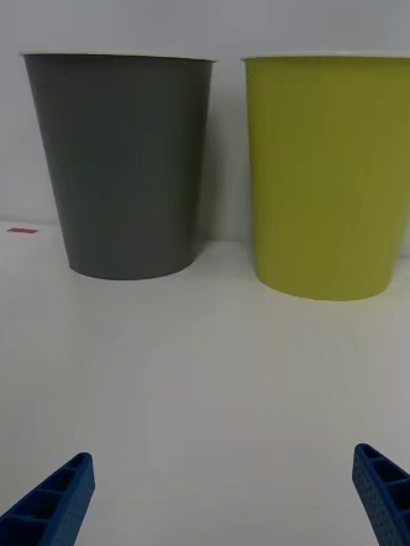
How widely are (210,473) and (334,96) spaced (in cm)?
32.8

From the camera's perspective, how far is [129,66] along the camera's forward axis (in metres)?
0.464

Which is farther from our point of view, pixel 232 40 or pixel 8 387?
pixel 232 40

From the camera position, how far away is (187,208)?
57.4cm

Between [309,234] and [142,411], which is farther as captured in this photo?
[309,234]

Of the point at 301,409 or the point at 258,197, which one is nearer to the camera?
the point at 301,409

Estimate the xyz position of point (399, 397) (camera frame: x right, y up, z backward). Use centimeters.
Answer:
(14.6, -9.3, -35.0)

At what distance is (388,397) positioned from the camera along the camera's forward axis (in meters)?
0.350

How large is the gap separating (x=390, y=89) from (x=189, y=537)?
15.11 inches

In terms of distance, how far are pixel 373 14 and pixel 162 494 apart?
1.784 feet

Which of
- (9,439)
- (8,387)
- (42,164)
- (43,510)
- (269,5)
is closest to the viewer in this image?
(43,510)

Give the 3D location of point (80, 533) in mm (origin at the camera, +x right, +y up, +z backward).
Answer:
(-64, -133, -238)

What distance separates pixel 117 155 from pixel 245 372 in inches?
10.18

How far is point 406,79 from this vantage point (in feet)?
1.380

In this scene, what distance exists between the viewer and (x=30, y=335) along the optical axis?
43.8cm

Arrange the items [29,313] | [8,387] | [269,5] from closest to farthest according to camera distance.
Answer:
1. [8,387]
2. [29,313]
3. [269,5]

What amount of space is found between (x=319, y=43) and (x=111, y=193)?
29.7 cm

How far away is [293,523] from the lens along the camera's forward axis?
0.243 m

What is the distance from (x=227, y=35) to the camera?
23.63 inches

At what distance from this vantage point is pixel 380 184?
46.2cm

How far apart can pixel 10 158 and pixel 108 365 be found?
483 millimetres

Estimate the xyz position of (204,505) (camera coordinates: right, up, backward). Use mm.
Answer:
(0, -128, -255)

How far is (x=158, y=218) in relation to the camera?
0.543 m
